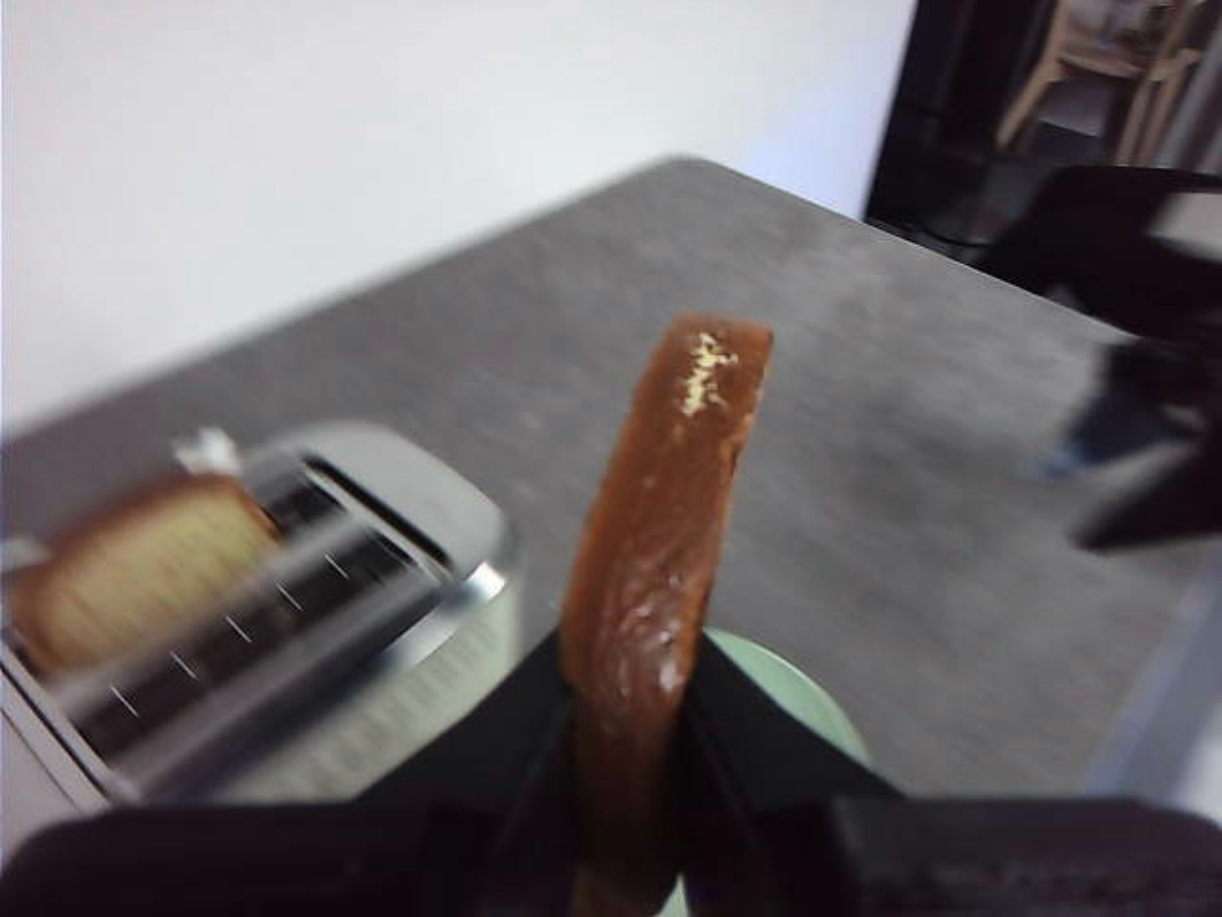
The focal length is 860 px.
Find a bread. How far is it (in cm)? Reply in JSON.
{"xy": [669, 507], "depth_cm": 9.8}
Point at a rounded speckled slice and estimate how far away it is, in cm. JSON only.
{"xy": [134, 574], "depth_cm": 35.9}
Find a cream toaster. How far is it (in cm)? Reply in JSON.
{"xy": [373, 574], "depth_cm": 39.3}
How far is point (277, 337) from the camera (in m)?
0.826
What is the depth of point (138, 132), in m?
0.661
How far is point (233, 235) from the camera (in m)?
0.764
